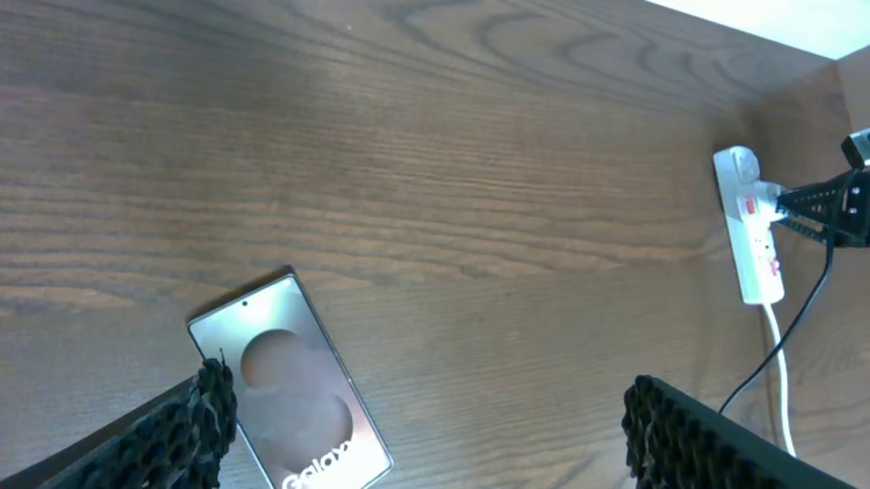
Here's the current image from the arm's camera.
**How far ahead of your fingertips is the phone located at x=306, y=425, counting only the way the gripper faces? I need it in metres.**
About 0.149 metres

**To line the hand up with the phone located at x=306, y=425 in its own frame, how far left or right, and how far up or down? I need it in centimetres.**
Left: 9.2 centimetres and down: 17.7 centimetres

